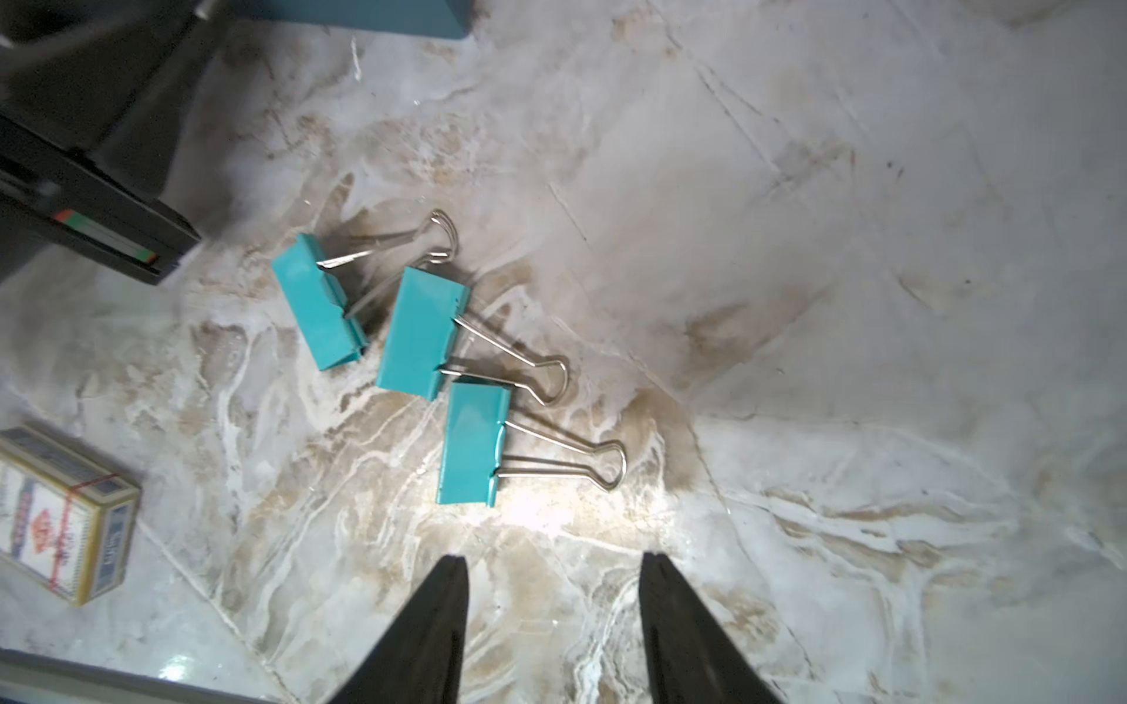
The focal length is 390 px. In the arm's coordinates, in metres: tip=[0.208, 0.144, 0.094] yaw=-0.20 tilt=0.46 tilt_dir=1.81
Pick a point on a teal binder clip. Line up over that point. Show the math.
Teal binder clip: at (475, 463)
Going straight down, the gripper lands at: (595, 463)
Offset right in the image ~ -0.049 m
Offset up in the image ~ 0.001 m
Image right, in the arm's axes = (cos(yaw), sin(yaw)) = (cos(-0.20), sin(-0.20)) = (0.980, -0.199)
Image up, in the arm's axes = (-sin(yaw), cos(yaw)) = (0.199, 0.980)
Move = offset right * image right + offset up * image up = -0.049 * (0.980, -0.199) + 0.001 * (0.199, 0.980) = (-0.048, 0.011) m
New position = tip + move = (0.208, 0.144) + (-0.048, 0.011) = (0.160, 0.155) m
Distance to move = sqrt((-0.048)**2 + 0.011**2) = 0.049 m
Lined up already (within 0.02 m)? 0.049 >= 0.02, so no
